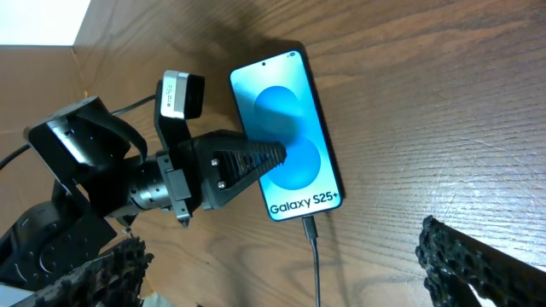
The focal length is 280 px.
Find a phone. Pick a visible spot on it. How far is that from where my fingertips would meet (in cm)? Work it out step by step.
Where the fingertips would meet: pixel (270, 253), depth ≈ 9.5 cm
Phone: pixel (274, 89), depth ≈ 27.3 cm
Forward = object depth − fingertip depth = 27.3 − 9.5 = 17.8 cm
Right of the fingertips ≈ 0.4 cm
Down from the fingertips ≈ -9.7 cm
Distance = √(forward² + right² + down²) = √(17.8² + 0.4² + (-9.7)²) = 20.3 cm
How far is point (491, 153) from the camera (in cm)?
18.0
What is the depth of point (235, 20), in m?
0.315
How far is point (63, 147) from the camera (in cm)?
23.8
